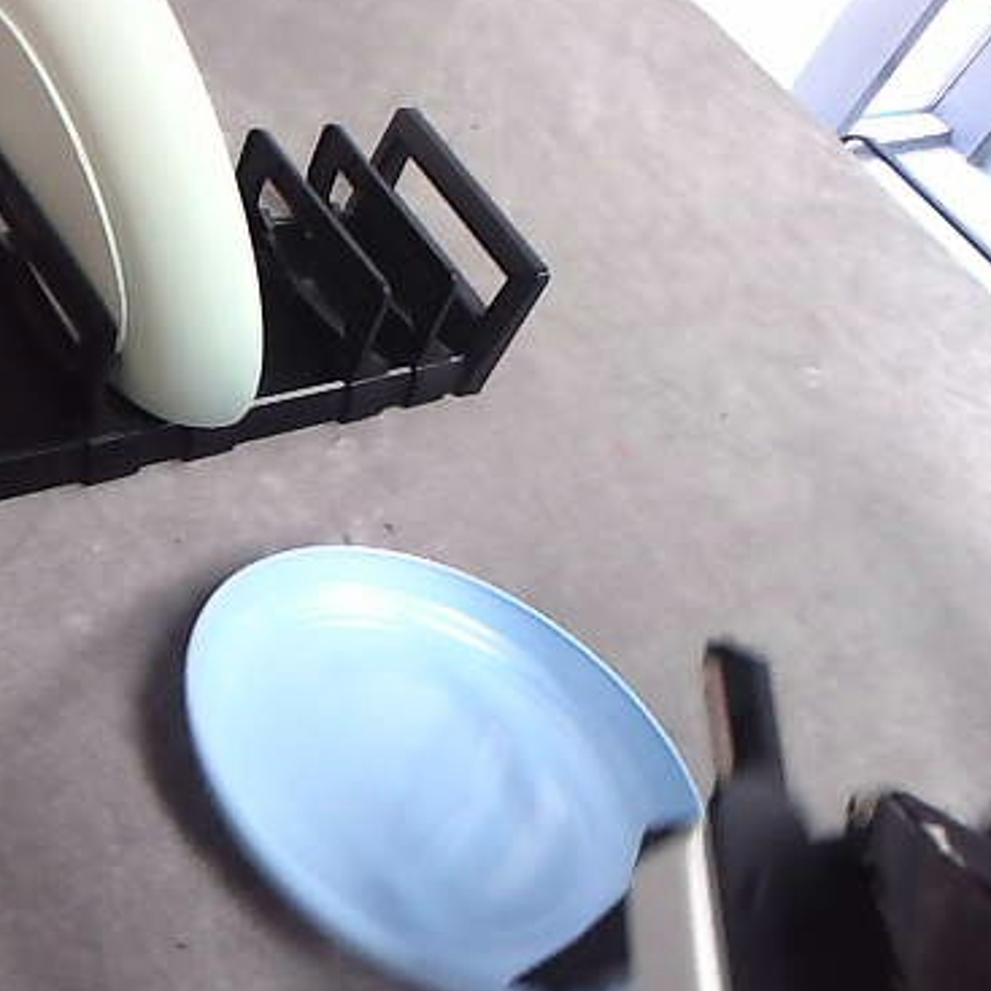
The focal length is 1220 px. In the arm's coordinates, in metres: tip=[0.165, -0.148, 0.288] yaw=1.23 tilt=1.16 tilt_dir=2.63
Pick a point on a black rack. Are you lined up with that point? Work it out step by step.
Black rack: at (85, 357)
Where the gripper would land, going straight down: below the image
Gap right in the image ≈ -0.057 m
Gap up in the image ≈ 0.298 m
Image right, in the arm's axes = (cos(yaw), sin(yaw)) = (cos(1.23), sin(1.23)) = (0.334, 0.942)
Image up, in the arm's axes = (-sin(yaw), cos(yaw)) = (-0.942, 0.334)
Move = gap right × image right + gap up × image up = -0.057 × (0.334, 0.942) + 0.298 × (-0.942, 0.334) = (-0.300, 0.046) m
New position = tip + move = (0.165, -0.148) + (-0.300, 0.046) = (-0.135, -0.102) m
Distance to move = √((-0.300)² + 0.046²) = 0.304 m
Lined up (within 0.02 m)? 0.304 ≥ 0.02, so no
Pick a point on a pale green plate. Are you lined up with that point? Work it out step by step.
Pale green plate: at (122, 166)
Where the gripper would land, going straight down: below the image
Gap right in the image ≈ -0.056 m
Gap up in the image ≈ 0.258 m
Image right, in the arm's axes = (cos(yaw), sin(yaw)) = (cos(1.23), sin(1.23)) = (0.334, 0.942)
Image up, in the arm's axes = (-sin(yaw), cos(yaw)) = (-0.942, 0.334)
Move = gap right × image right + gap up × image up = -0.056 × (0.334, 0.942) + 0.258 × (-0.942, 0.334) = (-0.262, 0.033) m
New position = tip + move = (0.165, -0.148) + (-0.262, 0.033) = (-0.097, -0.115) m
Distance to move = √((-0.262)² + 0.033²) = 0.264 m
Lined up (within 0.02 m)? 0.264 ≥ 0.02, so no
